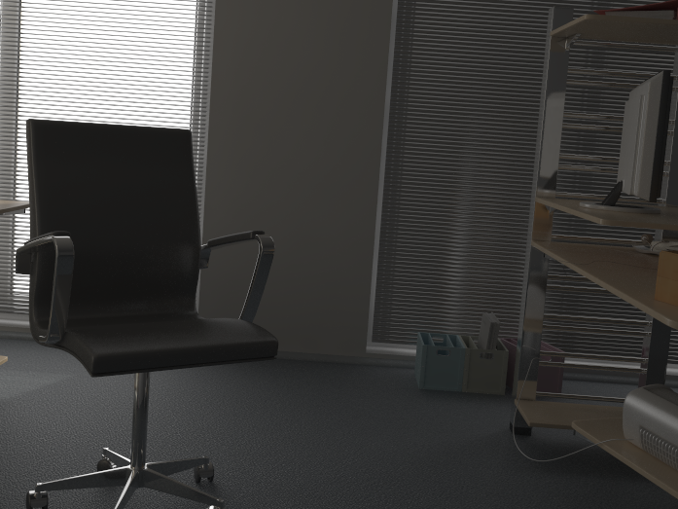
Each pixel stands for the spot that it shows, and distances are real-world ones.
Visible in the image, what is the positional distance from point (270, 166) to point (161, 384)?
1109mm

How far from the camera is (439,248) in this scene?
4.08m

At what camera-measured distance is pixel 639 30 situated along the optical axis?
8.97ft

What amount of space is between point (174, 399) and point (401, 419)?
878 mm

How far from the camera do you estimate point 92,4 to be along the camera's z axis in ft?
13.3

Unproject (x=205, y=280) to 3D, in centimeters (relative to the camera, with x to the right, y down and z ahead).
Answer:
(-62, 12, 404)

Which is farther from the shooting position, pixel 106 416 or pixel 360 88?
pixel 360 88

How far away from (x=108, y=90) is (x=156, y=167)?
174 cm

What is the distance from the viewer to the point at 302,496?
2.56 metres

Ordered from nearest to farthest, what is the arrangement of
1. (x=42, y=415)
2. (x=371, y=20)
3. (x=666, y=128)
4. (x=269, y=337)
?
(x=269, y=337)
(x=666, y=128)
(x=42, y=415)
(x=371, y=20)

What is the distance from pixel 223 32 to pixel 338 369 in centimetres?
162

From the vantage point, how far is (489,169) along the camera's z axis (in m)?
4.03

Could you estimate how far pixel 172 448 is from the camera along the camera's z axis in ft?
9.38

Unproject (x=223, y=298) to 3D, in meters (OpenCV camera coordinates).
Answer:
(-0.54, 0.20, 4.05)

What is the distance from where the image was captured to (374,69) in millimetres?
3901

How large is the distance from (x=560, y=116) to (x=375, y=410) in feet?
4.34

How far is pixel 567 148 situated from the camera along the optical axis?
401cm

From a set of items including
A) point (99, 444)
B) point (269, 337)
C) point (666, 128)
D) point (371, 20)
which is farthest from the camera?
point (371, 20)

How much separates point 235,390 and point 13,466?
107 centimetres

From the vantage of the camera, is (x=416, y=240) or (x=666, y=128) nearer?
(x=666, y=128)

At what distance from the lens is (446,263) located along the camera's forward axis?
13.4ft

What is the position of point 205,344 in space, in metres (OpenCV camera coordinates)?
(-0.32, 0.22, 2.10)

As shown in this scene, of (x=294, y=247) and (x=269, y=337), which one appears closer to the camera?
(x=269, y=337)
